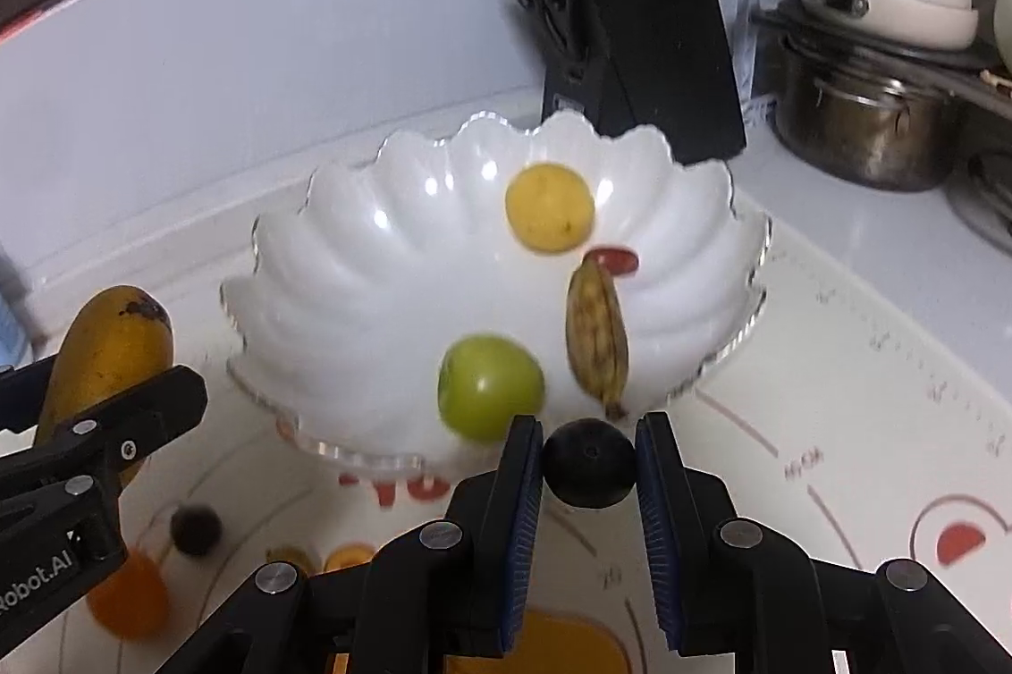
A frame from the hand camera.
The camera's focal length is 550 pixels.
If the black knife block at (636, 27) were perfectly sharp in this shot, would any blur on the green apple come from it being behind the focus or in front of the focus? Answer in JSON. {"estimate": "in front of the focus"}
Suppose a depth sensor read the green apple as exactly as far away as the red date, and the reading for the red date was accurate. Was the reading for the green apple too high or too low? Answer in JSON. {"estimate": "too high"}
